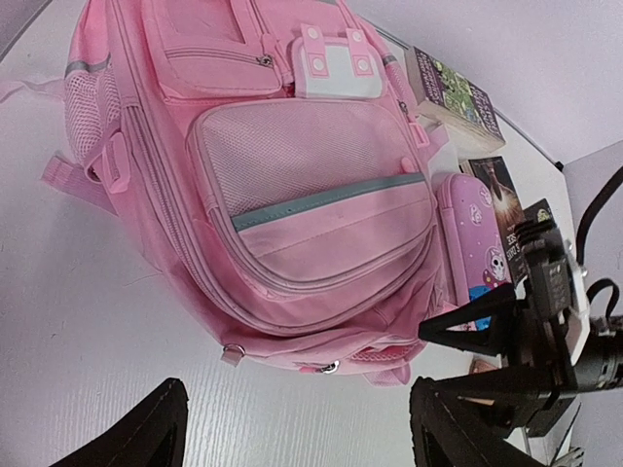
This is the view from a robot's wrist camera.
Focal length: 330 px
**Question:** Checking: how far is the student bag @ x=292, y=195 from my camera right now? No need to be exact.
**Answer:** Roughly 238 mm

**Question:** In terms of distance to the camera, which is greater: the spot at pixel x=521, y=219 or the spot at pixel x=225, y=178?
**Answer:** The spot at pixel x=521, y=219

**Question:** In three-dimensional space, how far apart are the student bag @ x=292, y=195 and the spot at pixel x=225, y=178? No need to be exact.
**Answer:** Roughly 51 mm

**Question:** Estimate the real-world distance between the spot at pixel x=521, y=219 and the spot at pixel x=496, y=34. No need to be exact.
**Answer:** Roughly 338 mm

**Question:** Tell me which of the spot at pixel x=496, y=34 and the spot at pixel x=66, y=418 is more distant from the lens.
**Answer:** The spot at pixel x=496, y=34

